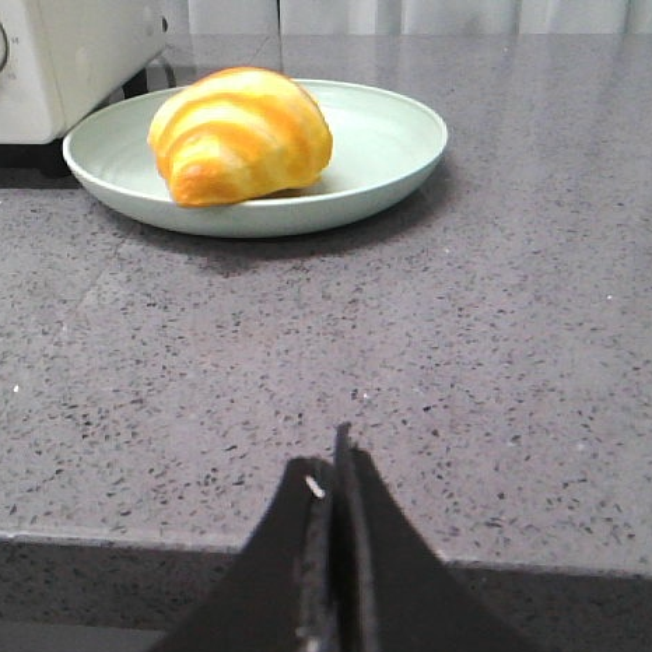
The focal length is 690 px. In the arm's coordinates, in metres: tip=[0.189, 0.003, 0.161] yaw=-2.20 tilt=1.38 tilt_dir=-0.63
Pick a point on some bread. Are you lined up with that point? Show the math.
Bread: pixel (242, 136)
Spot straight below the gripper: below the picture
Gap right in the picture ≈ -0.033 m
Gap up in the picture ≈ 0.193 m
Picture right, in the arm's axes = (cos(yaw), sin(yaw)) = (cos(-2.20), sin(-2.20)) = (-0.589, -0.808)
Picture up, in the arm's axes = (-sin(yaw), cos(yaw)) = (0.808, -0.589)
Move = gap right * picture right + gap up * picture up = -0.033 * (-0.589, -0.808) + 0.193 * (0.808, -0.589) = (0.175, -0.087) m
Goal = tip + move = (0.189, 0.003) + (0.175, -0.087) = (0.364, -0.084) m
Length of the move = sqrt(0.175^2 + (-0.087)^2) = 0.195 m
Lined up (within 0.02 m)? 0.195 >= 0.02, so no
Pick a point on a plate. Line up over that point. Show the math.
Plate: pixel (388, 136)
Spot straight below the gripper: below the picture
Gap right in the picture ≈ 0.037 m
Gap up in the picture ≈ 0.315 m
Picture right, in the arm's axes = (cos(yaw), sin(yaw)) = (cos(-2.20), sin(-2.20)) = (-0.589, -0.808)
Picture up, in the arm's axes = (-sin(yaw), cos(yaw)) = (0.808, -0.589)
Move = gap right * picture right + gap up * picture up = 0.037 * (-0.589, -0.808) + 0.315 * (0.808, -0.589) = (0.233, -0.215) m
Goal = tip + move = (0.189, 0.003) + (0.233, -0.215) = (0.422, -0.212) m
Length of the move = sqrt(0.233^2 + (-0.215)^2) = 0.317 m
Already lined up (within 0.02 m)? 0.317 >= 0.02, so no
